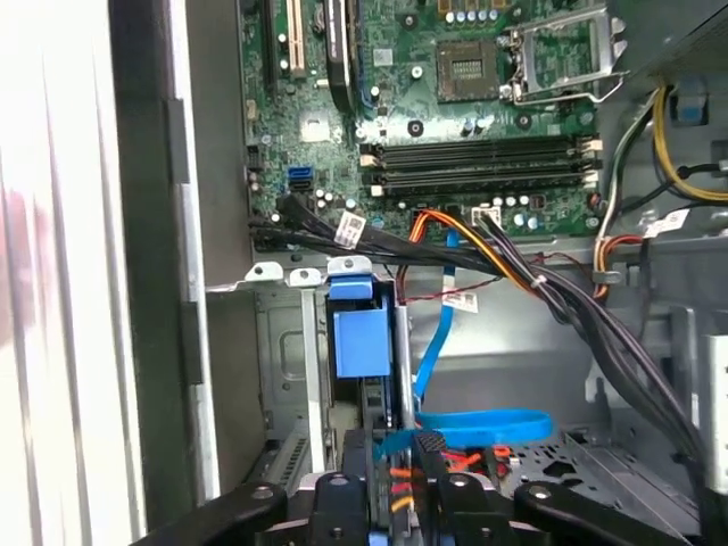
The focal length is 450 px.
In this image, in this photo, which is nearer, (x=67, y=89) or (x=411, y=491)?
(x=411, y=491)

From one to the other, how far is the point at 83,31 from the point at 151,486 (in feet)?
1.15

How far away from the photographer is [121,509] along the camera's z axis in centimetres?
35.2

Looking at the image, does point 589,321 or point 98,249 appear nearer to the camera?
point 589,321

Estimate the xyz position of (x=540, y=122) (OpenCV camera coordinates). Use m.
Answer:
(0.125, -0.109, 0.313)

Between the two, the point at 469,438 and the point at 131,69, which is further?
the point at 469,438

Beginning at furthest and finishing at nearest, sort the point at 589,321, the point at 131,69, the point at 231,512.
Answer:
the point at 589,321 → the point at 131,69 → the point at 231,512

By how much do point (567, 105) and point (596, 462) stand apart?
0.23m

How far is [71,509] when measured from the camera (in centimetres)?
35.3

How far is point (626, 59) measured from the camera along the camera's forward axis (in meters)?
0.28

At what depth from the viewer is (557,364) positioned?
333 millimetres

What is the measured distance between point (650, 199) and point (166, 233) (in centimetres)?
32.0

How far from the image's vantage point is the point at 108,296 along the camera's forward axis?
1.143 feet

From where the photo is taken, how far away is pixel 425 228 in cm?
28.3

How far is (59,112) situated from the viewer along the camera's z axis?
347 millimetres

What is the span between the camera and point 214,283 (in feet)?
0.60

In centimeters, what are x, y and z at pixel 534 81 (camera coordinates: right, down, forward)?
(11.8, -13.5, 30.7)

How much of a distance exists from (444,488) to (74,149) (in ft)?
1.22

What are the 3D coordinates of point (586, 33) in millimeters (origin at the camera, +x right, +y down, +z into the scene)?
(152, -165, 301)

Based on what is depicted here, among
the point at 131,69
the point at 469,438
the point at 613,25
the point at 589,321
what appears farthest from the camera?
the point at 613,25

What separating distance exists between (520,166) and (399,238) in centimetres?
11.8

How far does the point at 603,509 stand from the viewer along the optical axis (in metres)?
0.10

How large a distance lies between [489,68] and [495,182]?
0.08 m
